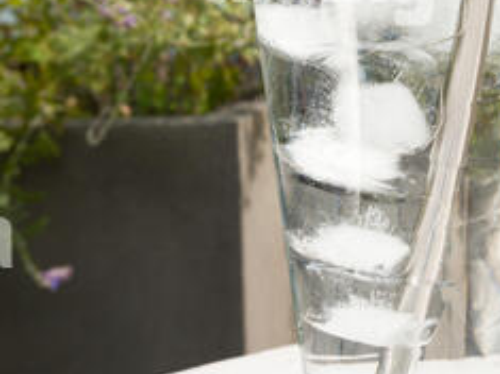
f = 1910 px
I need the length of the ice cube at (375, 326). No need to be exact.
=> 32 mm
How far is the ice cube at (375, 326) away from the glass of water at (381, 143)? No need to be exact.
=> 51 mm
